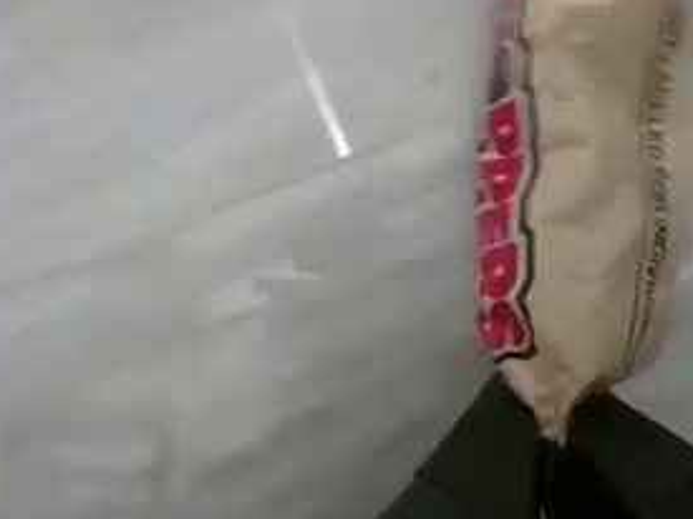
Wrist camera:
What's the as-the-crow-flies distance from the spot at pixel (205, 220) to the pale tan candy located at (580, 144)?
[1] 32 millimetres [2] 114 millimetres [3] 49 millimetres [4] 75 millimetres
3

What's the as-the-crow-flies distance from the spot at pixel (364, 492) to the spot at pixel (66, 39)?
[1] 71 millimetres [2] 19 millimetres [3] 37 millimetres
1

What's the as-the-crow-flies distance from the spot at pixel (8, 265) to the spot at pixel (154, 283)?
18 millimetres

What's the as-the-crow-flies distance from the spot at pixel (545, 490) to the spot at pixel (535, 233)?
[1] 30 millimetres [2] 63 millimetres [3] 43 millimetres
1

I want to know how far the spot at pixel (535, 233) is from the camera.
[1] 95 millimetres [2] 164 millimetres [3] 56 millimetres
1

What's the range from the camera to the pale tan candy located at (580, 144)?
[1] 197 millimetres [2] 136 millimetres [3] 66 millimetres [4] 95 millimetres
4

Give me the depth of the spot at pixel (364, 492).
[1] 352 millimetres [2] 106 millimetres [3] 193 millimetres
2

